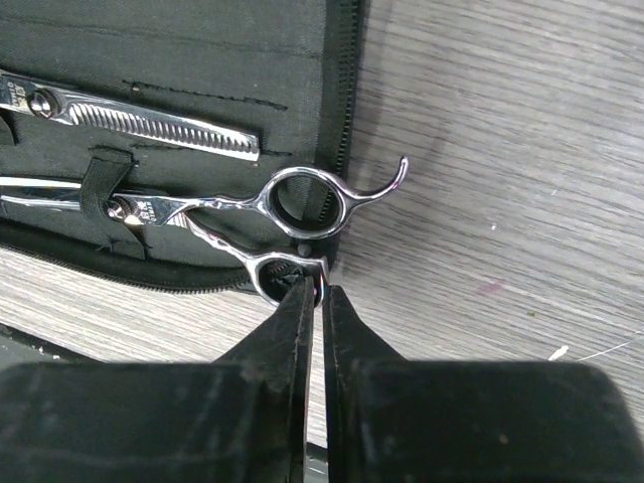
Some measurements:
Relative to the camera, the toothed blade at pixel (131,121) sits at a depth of 14cm.
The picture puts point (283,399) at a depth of 4cm.
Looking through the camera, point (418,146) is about 13cm away.
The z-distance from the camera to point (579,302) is 14cm.
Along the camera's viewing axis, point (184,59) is 13cm out.
